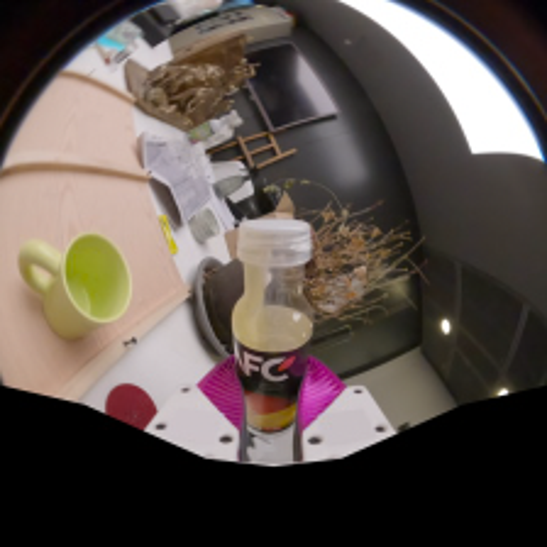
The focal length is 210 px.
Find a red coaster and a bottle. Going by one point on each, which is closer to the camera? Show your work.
Red coaster: at (128, 404), depth ≈ 16.9 cm
Bottle: at (272, 321), depth ≈ 9.8 cm
Depths: 9.8 < 16.9
Closer to the camera: bottle
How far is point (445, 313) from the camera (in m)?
2.21
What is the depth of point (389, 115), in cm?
174.4
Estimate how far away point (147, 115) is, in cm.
40.0
